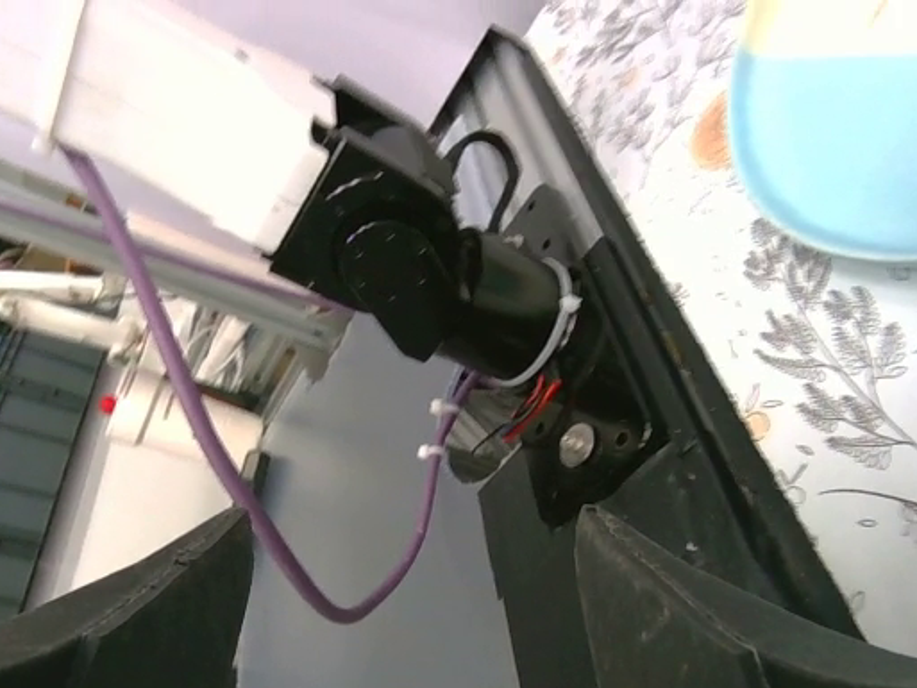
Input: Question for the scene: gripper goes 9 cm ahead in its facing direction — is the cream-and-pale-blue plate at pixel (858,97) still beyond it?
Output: Yep.
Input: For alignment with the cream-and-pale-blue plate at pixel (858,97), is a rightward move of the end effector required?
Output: Yep.
